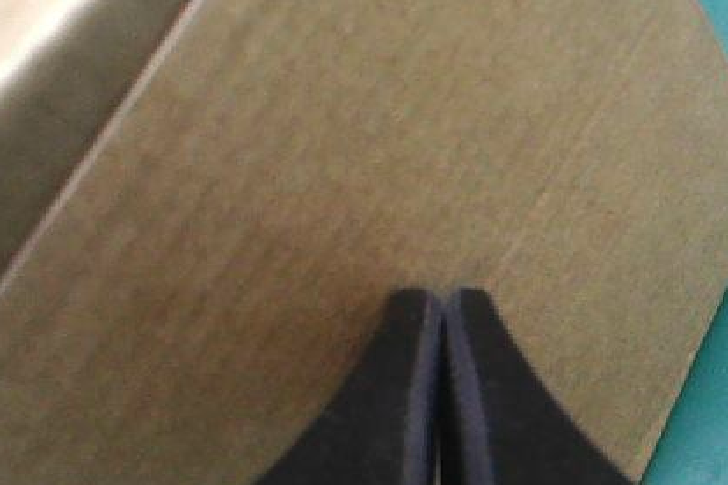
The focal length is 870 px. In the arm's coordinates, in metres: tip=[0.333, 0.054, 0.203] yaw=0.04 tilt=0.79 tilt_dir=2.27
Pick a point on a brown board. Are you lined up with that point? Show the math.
Brown board: pixel (398, 94)
Going straight down, the gripper lands at: (594, 349)
Gap right in the image ≈ 0.011 m (measured in the arm's xy plane; from this camera angle, the point appears left of the landing spot)
Gap up in the image ≈ 0.030 m
Image right, in the arm's axes = (cos(yaw), sin(yaw)) = (cos(0.04), sin(0.04)) = (0.999, 0.040)
Image up, in the arm's axes = (-sin(yaw), cos(yaw)) = (-0.040, 0.999)
Move = gap right × image right + gap up × image up = 0.011 × (0.999, 0.040) + 0.030 × (-0.040, 0.999) = (0.010, 0.030) m
Target = tip + move = (0.333, 0.054) + (0.010, 0.030) = (0.343, 0.084) m
Length of the move = √(0.010² + 0.030²) = 0.032 m
Lined up (within 0.02 m)? 0.032 ≥ 0.02, so no
